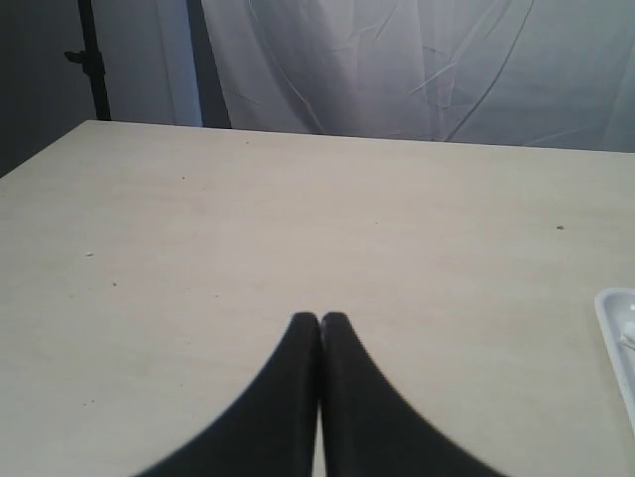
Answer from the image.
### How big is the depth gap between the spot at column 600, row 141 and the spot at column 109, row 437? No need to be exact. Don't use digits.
forty-seven centimetres

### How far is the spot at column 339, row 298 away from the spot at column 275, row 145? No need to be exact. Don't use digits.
thirty centimetres

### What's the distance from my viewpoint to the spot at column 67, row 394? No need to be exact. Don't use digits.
thirty-one centimetres

